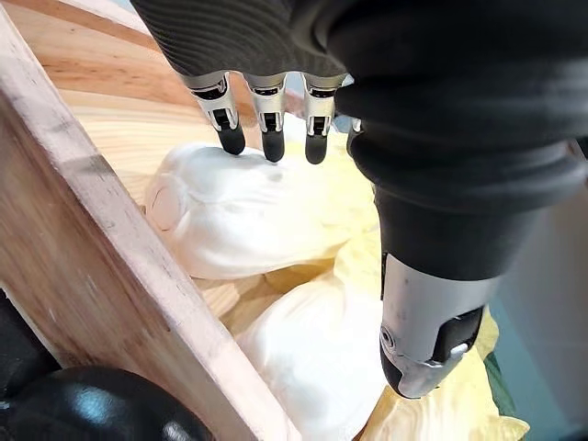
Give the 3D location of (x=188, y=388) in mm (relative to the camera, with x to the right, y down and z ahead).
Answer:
(-33, 46, 81)

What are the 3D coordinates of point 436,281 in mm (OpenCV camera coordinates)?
(33, 13, 68)

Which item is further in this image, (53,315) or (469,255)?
(53,315)

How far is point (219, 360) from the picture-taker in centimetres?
8.1

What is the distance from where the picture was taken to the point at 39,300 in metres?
0.093

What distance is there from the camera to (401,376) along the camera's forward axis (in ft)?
0.298

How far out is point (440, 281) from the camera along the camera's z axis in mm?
68

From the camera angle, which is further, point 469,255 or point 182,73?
point 182,73

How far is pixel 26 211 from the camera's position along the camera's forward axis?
0.079 metres

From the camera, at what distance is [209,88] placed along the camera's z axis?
0.122 meters

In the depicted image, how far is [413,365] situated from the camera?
8.6 cm

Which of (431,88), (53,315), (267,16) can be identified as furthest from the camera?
(53,315)

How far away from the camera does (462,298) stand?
0.226 ft

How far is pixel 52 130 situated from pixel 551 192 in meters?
0.115

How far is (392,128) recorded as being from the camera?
0.169 ft

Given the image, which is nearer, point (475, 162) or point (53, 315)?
point (475, 162)

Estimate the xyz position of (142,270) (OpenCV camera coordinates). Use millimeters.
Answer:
(-43, 11, 75)

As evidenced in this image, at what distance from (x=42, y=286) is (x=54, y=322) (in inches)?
0.55

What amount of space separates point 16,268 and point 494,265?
14.0 centimetres

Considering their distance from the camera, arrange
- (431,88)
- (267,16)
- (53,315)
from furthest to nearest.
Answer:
(53,315) → (267,16) → (431,88)

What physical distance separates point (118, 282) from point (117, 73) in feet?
0.541

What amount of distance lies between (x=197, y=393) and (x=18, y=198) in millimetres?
76
